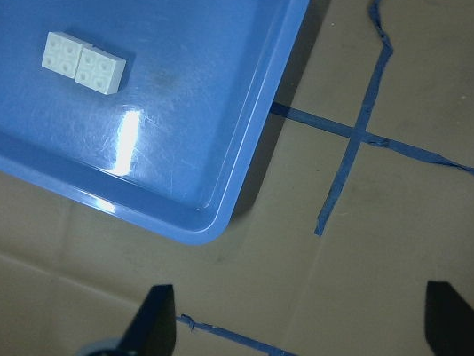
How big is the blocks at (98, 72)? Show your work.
Actual size: about 3.4 cm
Edge pixels: (91, 88), (107, 53)
Apparent size = sqrt((107 - 91)^2 + (88 - 53)^2) = 38 px
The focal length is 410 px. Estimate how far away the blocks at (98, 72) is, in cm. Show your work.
Distance from the camera = focal length * actual size / apparent size = 410 * 3.4 / 38 = 36.7 cm
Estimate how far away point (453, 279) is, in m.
0.379
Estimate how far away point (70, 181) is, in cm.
38.3
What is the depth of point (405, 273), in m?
0.384
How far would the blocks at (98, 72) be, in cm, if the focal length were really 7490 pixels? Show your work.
Distance from the camera = focal length * actual size / apparent size = 7490 * 3.4 / 38 = 670.2 cm
